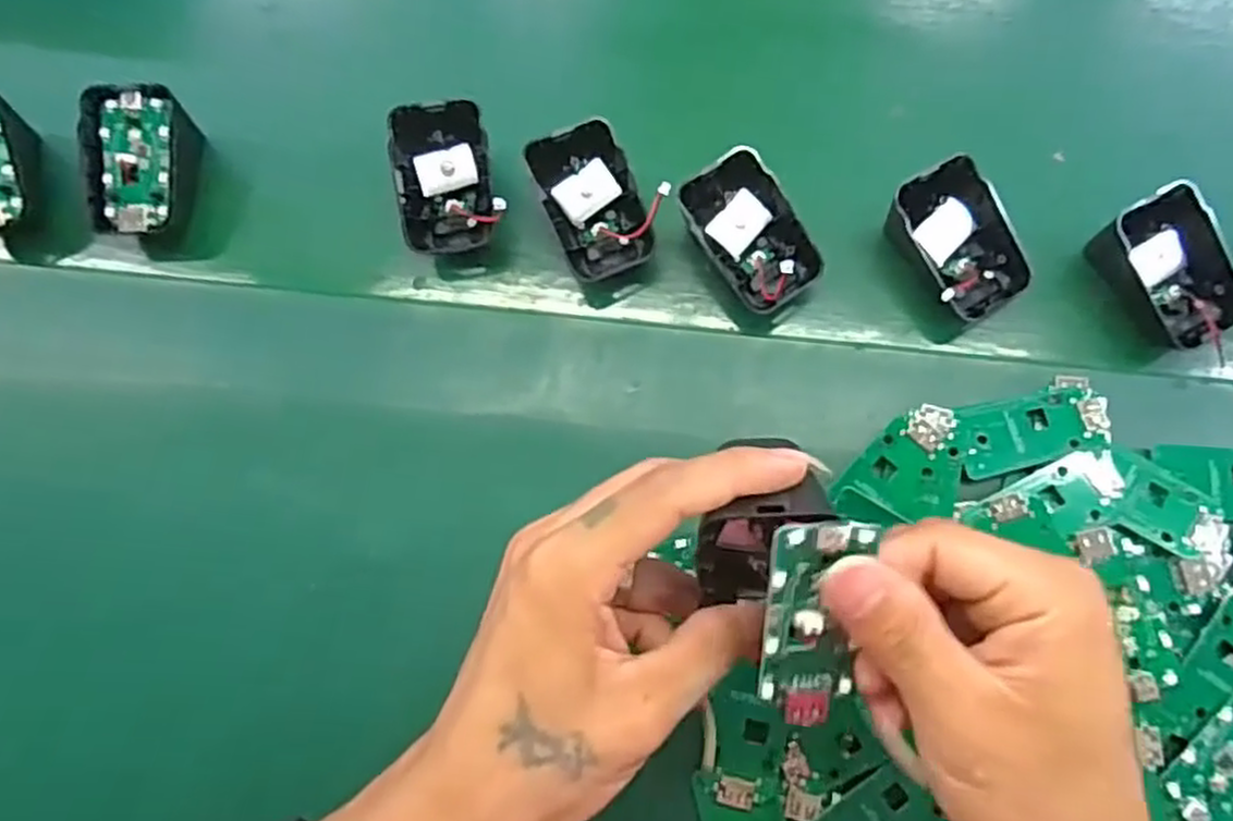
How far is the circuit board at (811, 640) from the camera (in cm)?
23.9
